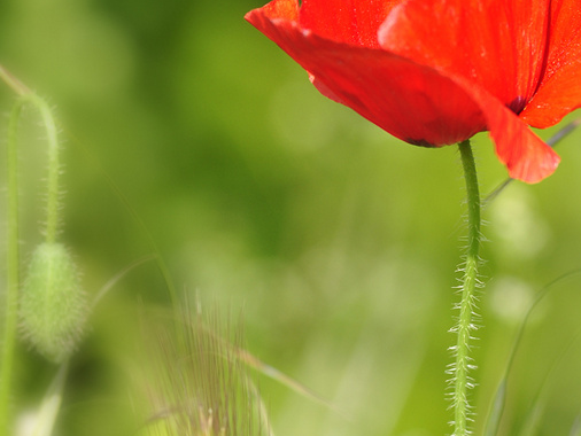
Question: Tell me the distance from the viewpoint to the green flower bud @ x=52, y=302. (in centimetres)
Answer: 31.9

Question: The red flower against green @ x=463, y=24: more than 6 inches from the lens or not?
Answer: yes

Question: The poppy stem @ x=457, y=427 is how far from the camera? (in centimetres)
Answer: 28.3

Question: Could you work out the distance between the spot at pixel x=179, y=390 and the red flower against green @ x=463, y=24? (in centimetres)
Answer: 8.0

